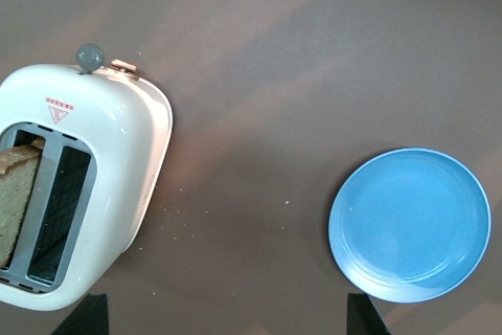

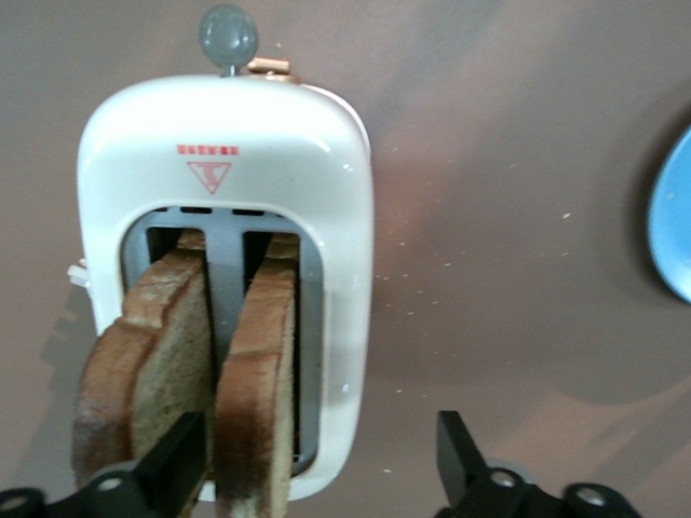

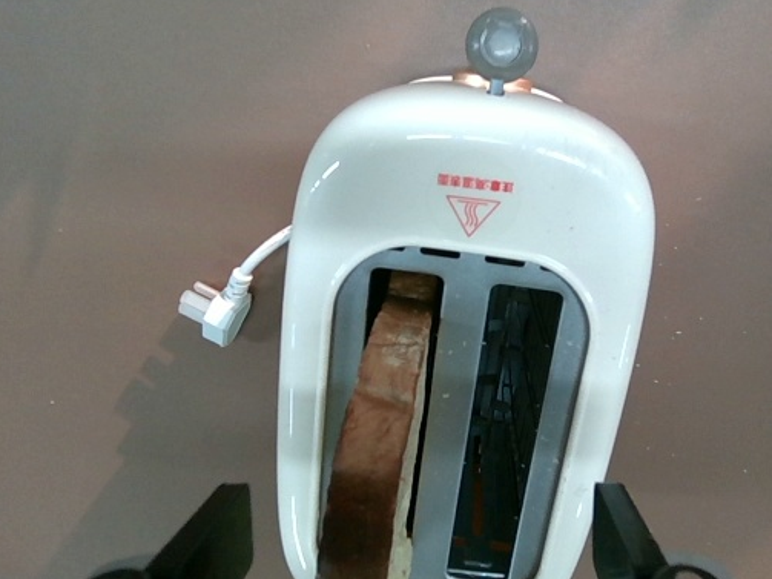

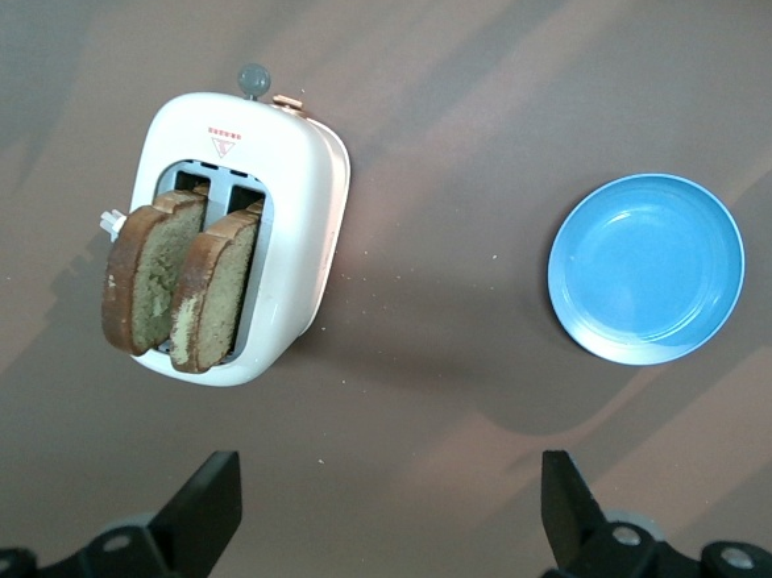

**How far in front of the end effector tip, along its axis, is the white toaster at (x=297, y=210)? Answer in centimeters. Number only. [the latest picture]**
22.1

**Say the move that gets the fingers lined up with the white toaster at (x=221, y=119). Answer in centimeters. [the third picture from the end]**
3.9 left and 11.8 up

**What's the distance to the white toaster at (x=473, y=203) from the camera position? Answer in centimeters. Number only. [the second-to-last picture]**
19.1

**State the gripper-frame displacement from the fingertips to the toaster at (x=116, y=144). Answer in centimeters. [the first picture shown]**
10.8 left, 4.9 up and 18.6 forward

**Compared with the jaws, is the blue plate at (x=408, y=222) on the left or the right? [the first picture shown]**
right

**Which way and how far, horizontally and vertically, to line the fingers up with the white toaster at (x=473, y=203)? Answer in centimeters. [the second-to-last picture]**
1.4 right and 8.2 up

